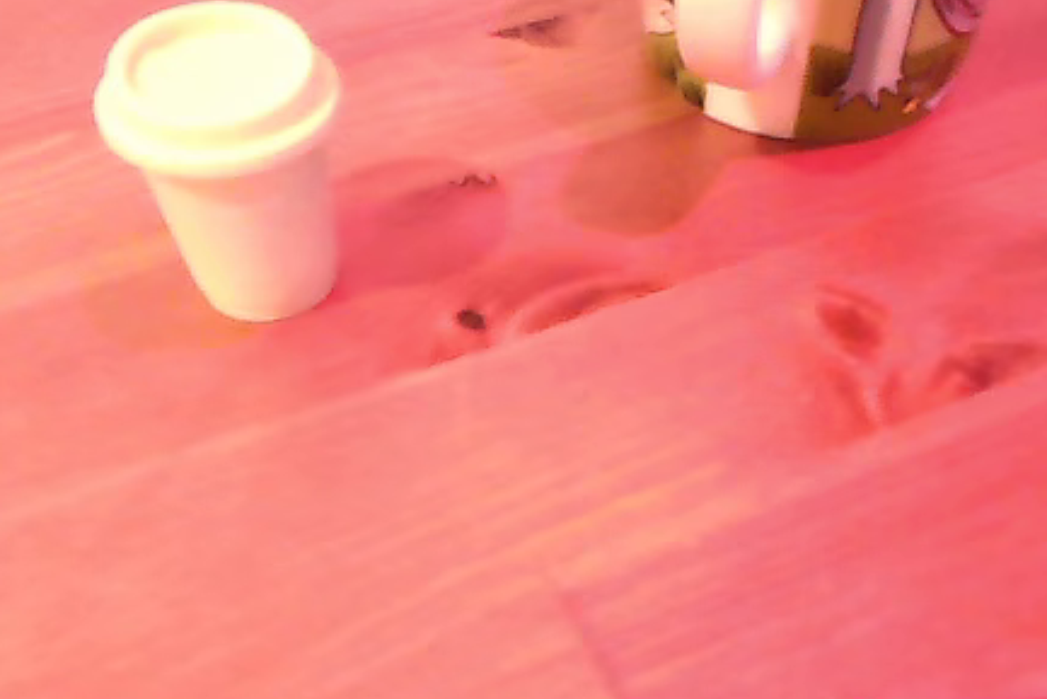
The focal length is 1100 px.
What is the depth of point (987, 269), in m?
0.209
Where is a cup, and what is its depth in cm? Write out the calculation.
Pixel: (213, 97)
Endpoints: (161, 205), (340, 91)
Size in the image = √((340 − 161)² + (205 − 91)²) = 212 px
Actual size ≈ 3.3 cm
Depth = focal length × actual size / size in the image = 1100 × 3.3 / 212 = 17.1 cm
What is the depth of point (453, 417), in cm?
18.4
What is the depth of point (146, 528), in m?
0.169
